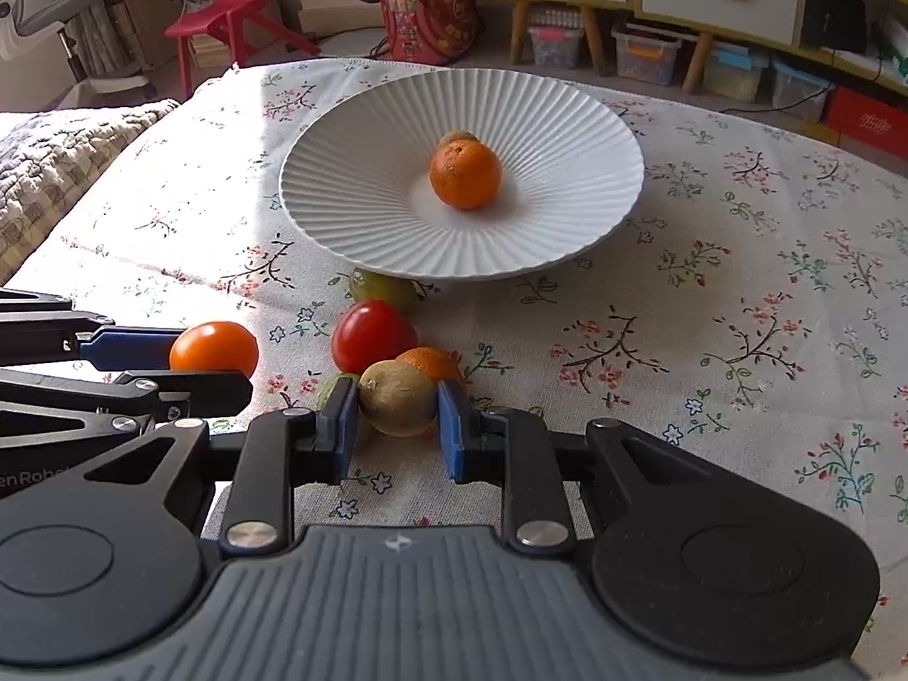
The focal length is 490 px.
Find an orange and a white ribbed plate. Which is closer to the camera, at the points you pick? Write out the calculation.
Orange: pixel (464, 168), depth: about 27.0 cm
White ribbed plate: pixel (354, 186), depth: about 29.7 cm
Comparison: 27.0 < 29.7
Closer to the camera: orange
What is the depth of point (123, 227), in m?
0.352
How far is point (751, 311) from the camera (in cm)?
21.2
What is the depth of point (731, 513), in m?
0.051
